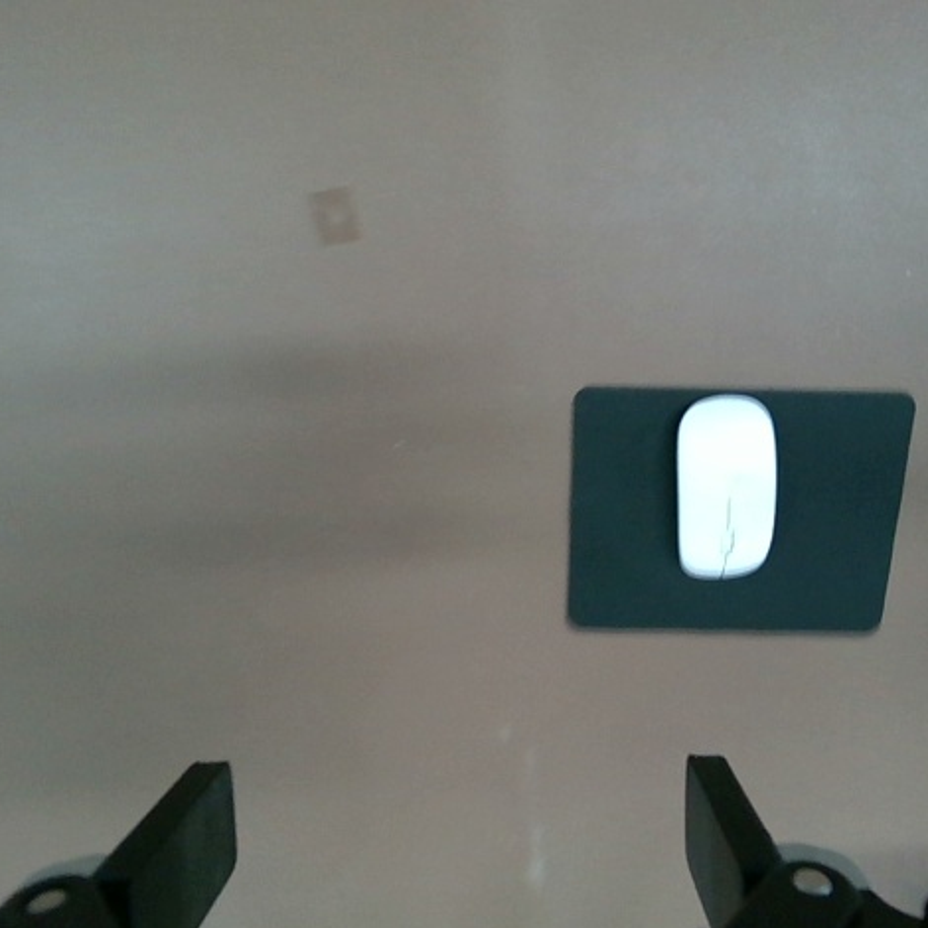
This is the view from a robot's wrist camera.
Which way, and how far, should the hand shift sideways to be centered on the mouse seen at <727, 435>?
Right 13.9cm

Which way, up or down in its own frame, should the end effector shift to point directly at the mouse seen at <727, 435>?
Up

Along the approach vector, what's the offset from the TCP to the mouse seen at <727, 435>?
30.0cm

